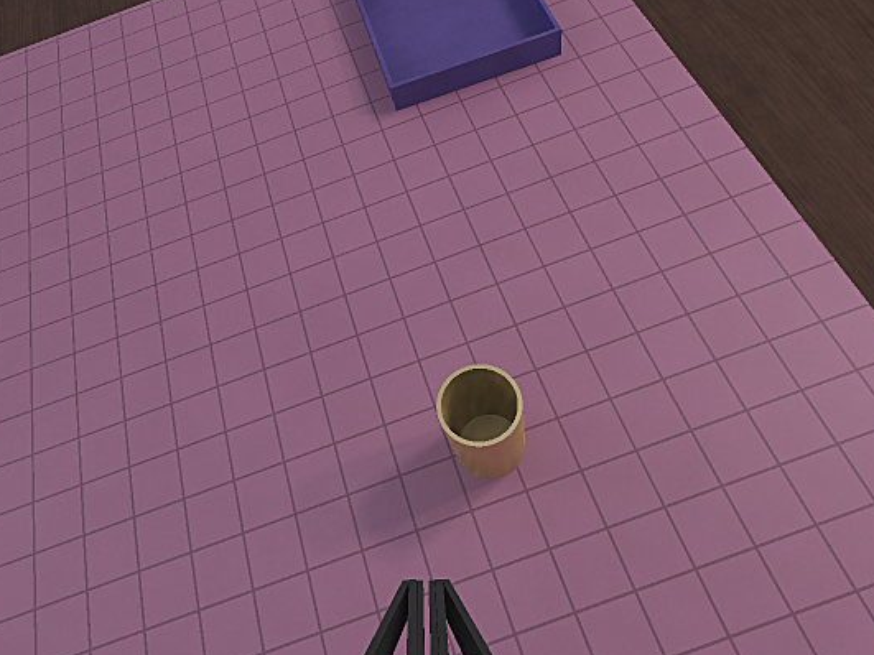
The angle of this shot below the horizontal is 63°.
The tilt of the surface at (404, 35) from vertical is 90°.
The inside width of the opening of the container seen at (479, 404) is 0.03 m.
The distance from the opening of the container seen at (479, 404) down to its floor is 0.05 m.
